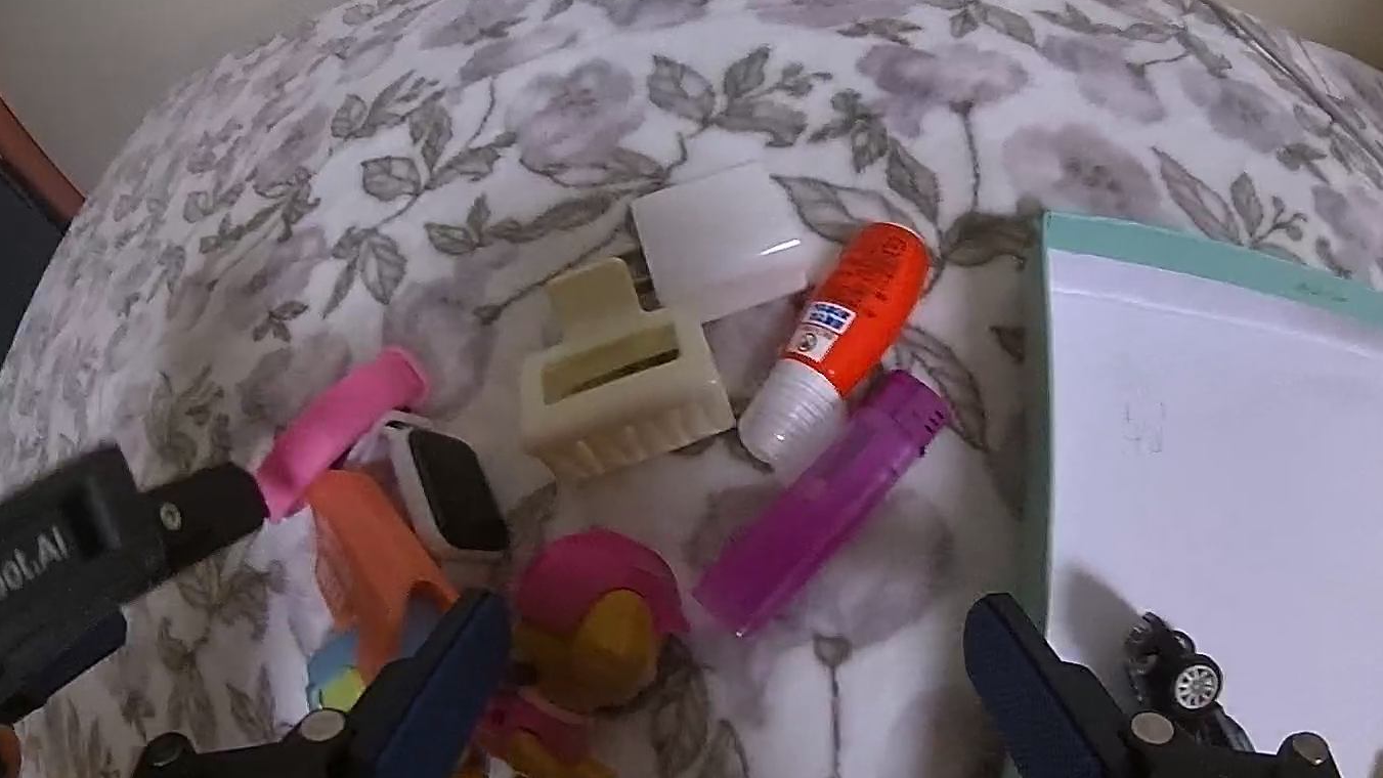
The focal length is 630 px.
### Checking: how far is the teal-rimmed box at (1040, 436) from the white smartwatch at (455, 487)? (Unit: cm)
About 15.0 cm

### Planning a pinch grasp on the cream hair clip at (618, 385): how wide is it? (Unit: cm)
About 5.0 cm

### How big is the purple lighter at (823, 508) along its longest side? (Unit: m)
About 0.080 m

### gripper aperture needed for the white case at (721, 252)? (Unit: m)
About 0.044 m

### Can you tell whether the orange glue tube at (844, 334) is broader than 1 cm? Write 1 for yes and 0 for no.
1

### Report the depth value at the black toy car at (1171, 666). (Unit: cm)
About 10.1 cm

